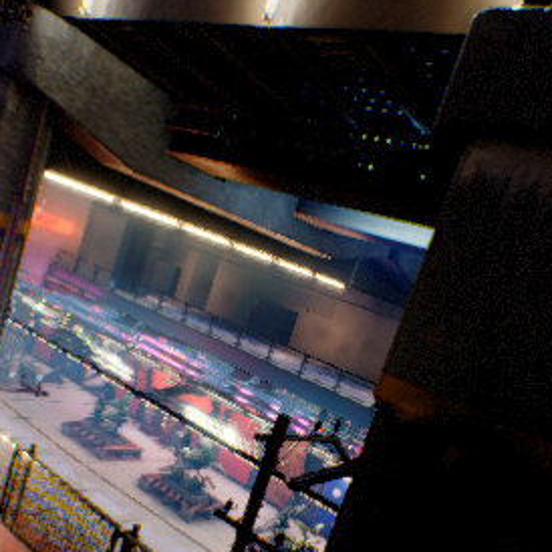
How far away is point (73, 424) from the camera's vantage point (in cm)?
3504

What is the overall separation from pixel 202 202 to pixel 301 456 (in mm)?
18873

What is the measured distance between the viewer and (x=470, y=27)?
8.07m

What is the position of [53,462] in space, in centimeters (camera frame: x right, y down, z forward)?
(-1078, 902, 3018)

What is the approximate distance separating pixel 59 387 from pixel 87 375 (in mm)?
2413

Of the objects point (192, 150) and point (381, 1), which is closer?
point (381, 1)

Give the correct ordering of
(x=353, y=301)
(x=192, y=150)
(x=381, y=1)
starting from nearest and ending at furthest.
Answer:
(x=381, y=1), (x=192, y=150), (x=353, y=301)

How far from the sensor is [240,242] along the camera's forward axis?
2216cm

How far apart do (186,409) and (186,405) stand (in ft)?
0.82

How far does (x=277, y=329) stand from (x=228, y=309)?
5.64 meters

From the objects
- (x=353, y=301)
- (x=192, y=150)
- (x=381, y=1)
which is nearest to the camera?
(x=381, y=1)

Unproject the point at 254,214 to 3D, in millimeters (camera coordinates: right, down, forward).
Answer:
(-633, -1702, 20262)

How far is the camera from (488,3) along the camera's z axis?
28.8 feet

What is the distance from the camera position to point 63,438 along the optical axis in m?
34.0

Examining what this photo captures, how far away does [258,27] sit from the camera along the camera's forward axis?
36.8ft

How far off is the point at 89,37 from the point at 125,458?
23.5m

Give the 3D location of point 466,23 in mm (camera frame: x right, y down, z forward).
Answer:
(2401, -3070, 8897)

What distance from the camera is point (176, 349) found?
31.0 meters

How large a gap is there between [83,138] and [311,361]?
42.9 metres

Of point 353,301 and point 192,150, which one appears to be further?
point 353,301

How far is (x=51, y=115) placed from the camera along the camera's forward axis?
15.5 metres

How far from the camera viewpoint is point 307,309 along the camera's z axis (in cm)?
6127
